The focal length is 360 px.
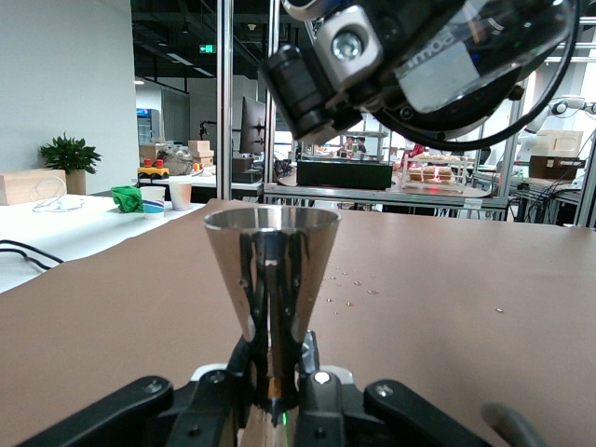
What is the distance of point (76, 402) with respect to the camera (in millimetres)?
293

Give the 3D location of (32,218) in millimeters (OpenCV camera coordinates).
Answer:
(-705, -24, 938)

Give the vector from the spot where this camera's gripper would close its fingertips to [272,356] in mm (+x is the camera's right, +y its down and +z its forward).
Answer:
(0, -18, -39)

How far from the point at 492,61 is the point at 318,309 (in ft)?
1.23

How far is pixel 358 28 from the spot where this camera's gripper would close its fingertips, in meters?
0.16

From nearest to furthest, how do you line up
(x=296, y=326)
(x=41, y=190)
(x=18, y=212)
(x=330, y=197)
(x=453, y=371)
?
1. (x=296, y=326)
2. (x=453, y=371)
3. (x=18, y=212)
4. (x=41, y=190)
5. (x=330, y=197)

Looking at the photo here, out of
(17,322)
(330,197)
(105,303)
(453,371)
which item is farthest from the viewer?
(330,197)

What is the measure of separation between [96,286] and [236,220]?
48.3 cm

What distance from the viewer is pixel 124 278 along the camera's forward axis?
0.55 metres

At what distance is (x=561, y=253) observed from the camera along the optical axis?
80.2 cm

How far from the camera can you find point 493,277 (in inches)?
24.98

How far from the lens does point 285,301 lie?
115 mm

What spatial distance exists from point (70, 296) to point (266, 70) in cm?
45.0

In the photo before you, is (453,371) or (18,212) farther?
(18,212)

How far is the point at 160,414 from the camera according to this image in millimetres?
106

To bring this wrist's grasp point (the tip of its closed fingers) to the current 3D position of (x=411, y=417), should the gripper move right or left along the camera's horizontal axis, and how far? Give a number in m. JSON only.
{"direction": "right", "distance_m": 0.040}

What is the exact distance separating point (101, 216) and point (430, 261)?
34.10 inches

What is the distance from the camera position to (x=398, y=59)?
17.1cm

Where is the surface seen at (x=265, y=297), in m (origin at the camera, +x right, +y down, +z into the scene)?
(-0.011, 0.022, 0.114)

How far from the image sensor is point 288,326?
12.1 centimetres

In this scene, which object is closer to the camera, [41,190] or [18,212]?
[18,212]

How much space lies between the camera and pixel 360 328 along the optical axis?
437 mm

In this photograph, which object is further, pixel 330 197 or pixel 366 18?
pixel 330 197

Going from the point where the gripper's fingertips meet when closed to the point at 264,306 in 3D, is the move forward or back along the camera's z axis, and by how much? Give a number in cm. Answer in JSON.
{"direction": "back", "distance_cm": 4.9}

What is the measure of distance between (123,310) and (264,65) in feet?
1.25

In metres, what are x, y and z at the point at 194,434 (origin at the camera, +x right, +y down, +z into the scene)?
(-0.025, 0.049, 0.085)

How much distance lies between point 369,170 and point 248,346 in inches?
69.22
